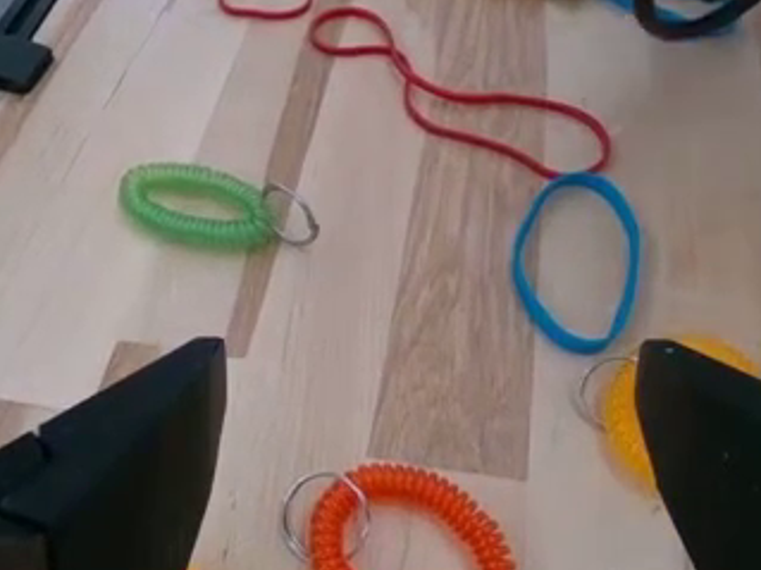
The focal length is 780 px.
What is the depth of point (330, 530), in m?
0.21
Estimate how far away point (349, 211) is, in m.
0.28
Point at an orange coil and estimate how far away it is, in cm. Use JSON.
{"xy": [423, 492], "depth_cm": 21.4}
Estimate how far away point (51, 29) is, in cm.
35.8
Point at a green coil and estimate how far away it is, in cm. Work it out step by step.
Location: (239, 234)
Endpoints: (121, 196), (272, 215)
Size in pixels = sqrt((272 - 121)**2 + (215 - 196)**2) = 152 px
Actual size ~ 5.6 cm
Distance from the camera = focal length * actual size / size in pixels = 780 * 5.6 / 152 = 28.7 cm
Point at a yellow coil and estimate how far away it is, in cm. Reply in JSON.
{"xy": [614, 416], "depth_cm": 22.6}
